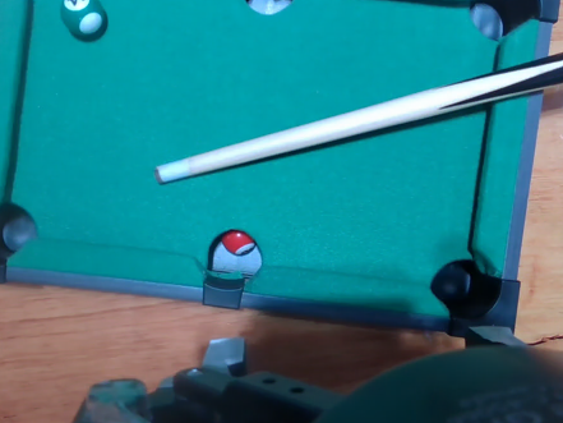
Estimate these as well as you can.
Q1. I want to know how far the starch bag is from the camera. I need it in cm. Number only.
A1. Not in the image

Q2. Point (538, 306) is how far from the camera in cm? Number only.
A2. 43.6

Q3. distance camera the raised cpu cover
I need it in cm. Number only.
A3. Raised cpu cover not visible

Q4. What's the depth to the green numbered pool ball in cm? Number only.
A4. 34.0

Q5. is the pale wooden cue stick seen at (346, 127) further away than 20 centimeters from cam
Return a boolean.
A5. True

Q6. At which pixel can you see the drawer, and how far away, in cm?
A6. Not in view

